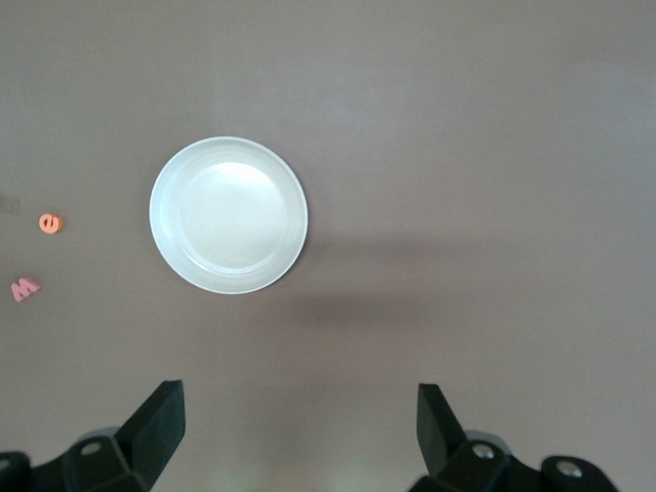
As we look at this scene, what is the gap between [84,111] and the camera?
49.7 cm

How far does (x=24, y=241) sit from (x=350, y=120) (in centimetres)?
46.6

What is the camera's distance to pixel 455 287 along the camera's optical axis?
0.534 m

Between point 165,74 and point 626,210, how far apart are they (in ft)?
2.009

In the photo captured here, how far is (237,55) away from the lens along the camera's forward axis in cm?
48.2

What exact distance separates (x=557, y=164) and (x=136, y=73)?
540 millimetres

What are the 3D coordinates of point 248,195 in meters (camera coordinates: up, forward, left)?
(0.067, 0.511, 0.106)

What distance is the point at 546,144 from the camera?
1.627 feet

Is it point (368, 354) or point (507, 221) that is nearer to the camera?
point (507, 221)

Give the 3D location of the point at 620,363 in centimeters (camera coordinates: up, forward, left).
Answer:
(-16.2, 54.9, -40.6)

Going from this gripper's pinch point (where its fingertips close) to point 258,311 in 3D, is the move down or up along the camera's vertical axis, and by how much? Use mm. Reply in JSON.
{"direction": "down", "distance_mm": 27}

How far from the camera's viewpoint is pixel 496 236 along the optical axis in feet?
1.704

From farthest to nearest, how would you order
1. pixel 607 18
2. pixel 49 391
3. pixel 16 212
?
pixel 49 391, pixel 16 212, pixel 607 18

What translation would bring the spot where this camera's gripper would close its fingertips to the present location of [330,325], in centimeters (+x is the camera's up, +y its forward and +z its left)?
(-4.7, 38.3, -1.1)

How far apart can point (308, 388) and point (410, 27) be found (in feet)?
1.616

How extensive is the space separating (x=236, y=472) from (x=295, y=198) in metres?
0.424

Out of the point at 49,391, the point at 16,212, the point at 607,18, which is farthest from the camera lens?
the point at 49,391

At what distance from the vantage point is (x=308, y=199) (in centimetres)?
51.4

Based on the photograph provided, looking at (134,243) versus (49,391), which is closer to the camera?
(134,243)

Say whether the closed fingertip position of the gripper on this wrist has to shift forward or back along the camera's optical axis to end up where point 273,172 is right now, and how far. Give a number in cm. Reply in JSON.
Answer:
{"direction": "forward", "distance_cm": 33.8}

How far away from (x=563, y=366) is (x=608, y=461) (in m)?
0.170

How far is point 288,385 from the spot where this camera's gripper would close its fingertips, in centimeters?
42.8

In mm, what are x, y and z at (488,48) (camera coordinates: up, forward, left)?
(241, 475, -191)

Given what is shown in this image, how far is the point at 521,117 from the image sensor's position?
19.29 inches

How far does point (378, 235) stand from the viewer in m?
0.522

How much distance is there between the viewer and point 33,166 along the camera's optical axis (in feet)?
1.679
